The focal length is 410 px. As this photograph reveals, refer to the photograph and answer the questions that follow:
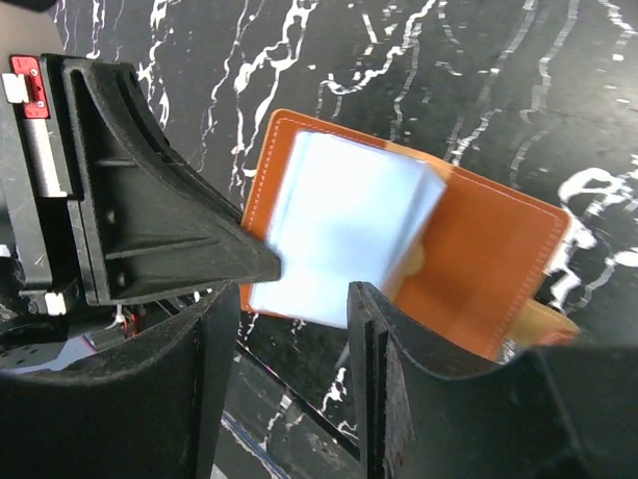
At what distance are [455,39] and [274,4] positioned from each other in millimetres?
121

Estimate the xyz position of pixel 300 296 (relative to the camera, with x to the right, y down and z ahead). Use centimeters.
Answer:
(-0.9, 2.8, 20.5)

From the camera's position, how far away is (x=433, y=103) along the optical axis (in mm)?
213

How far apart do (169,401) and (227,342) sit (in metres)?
0.053

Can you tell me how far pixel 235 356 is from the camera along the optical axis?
32.9 centimetres

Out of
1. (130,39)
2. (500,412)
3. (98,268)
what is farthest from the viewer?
(130,39)

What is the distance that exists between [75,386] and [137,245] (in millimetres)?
141

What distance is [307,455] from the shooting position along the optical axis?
300mm

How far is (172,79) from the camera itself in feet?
1.049

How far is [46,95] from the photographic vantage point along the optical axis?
0.459ft

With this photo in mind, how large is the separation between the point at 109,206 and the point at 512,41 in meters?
0.195

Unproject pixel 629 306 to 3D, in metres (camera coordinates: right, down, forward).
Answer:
(0.137, 0.030, 0.179)

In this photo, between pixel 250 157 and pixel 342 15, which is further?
pixel 250 157

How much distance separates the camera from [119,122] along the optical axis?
0.156 meters

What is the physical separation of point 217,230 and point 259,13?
164 mm

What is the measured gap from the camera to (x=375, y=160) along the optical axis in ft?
0.601

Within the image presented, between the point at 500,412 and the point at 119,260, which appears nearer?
the point at 500,412

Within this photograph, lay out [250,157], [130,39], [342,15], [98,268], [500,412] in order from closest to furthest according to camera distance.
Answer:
[500,412], [98,268], [342,15], [250,157], [130,39]

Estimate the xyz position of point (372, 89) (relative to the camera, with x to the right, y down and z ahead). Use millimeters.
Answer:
(30, -84, 230)

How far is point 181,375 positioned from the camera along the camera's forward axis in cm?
8.6

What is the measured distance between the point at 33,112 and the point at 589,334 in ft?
0.811

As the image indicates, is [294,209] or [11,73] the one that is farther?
[294,209]

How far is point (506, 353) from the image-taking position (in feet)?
0.693
